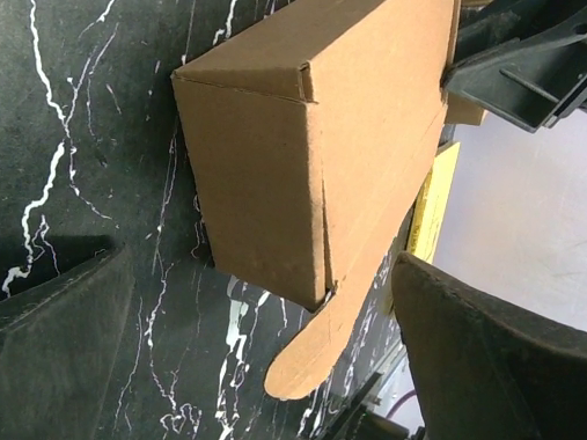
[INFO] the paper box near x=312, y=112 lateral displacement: 15 millimetres right
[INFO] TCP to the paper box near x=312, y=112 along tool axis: 19 millimetres
